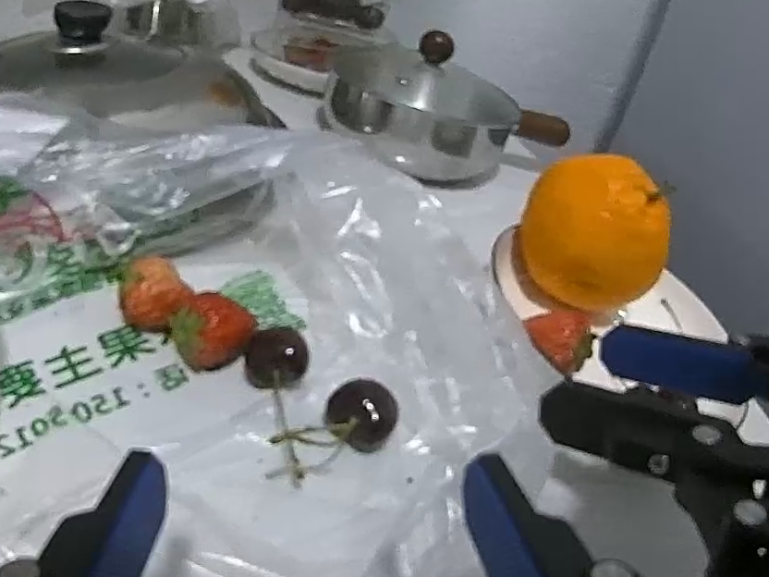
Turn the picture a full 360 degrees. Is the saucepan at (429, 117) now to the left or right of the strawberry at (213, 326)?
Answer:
Right
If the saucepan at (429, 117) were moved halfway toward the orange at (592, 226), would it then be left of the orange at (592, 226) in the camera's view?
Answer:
Yes
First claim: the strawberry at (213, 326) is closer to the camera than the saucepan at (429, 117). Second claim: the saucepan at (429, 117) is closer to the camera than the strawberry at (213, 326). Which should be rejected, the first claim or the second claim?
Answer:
The second claim
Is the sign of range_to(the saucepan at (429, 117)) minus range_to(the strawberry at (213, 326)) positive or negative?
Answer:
Positive
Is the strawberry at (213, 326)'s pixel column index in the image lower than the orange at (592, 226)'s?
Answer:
Yes
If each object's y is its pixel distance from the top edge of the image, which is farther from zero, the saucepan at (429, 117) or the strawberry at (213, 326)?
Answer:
The strawberry
